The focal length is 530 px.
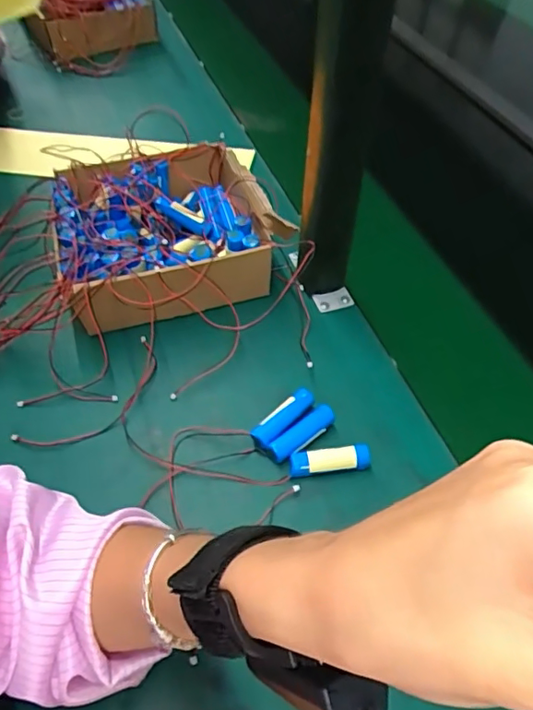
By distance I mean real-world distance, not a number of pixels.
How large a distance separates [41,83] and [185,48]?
9.85 inches

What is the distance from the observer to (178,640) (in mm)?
253

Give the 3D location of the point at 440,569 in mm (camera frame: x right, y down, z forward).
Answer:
(48, 59, 147)

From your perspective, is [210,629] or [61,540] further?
[61,540]

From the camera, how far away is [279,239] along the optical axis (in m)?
0.540

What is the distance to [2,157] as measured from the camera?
71.0 cm

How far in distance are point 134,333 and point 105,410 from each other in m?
0.091

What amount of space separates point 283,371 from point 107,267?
193 millimetres

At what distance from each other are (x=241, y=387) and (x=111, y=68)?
2.161 ft

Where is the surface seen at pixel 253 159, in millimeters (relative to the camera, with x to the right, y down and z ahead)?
(-19, -278, 761)

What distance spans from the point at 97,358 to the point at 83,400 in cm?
7.0

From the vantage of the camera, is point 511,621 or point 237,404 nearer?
point 511,621

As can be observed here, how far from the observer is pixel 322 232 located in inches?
21.46

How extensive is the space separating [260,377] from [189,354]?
0.252 ft

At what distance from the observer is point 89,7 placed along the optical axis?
0.844 m

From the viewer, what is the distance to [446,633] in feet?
0.473

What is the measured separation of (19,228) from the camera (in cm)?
54.1

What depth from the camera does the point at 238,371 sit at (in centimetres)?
53.1

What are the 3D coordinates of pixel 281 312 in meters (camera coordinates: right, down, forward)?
(0.017, -0.047, 0.579)

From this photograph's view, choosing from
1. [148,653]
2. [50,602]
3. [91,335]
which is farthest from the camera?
[91,335]

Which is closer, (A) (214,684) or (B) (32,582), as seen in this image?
(B) (32,582)

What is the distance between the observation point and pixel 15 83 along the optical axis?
871mm

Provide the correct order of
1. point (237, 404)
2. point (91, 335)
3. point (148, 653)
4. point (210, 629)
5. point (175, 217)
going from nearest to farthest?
1. point (210, 629)
2. point (148, 653)
3. point (237, 404)
4. point (91, 335)
5. point (175, 217)
